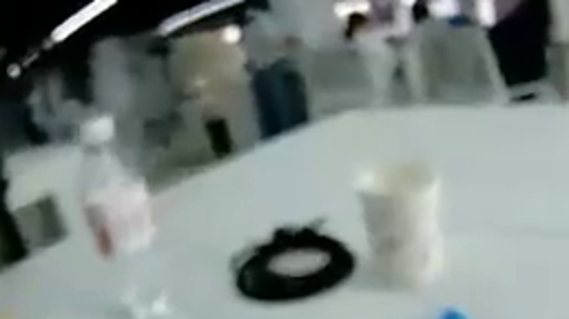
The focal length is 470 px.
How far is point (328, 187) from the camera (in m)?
0.640
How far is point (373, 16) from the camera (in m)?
3.250
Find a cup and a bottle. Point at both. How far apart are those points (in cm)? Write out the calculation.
Cup: pixel (406, 233), depth ≈ 34.3 cm
Bottle: pixel (116, 196), depth ≈ 34.6 cm
Gap in the image plane ≈ 23.1 cm
Depth gap = 34.6 − 34.3 = 0.3 cm
Distance = √(gap in the image plane² + depth gap²) = √(23.1² + 0.3²) = 23.1 cm
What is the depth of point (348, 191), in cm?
60.9
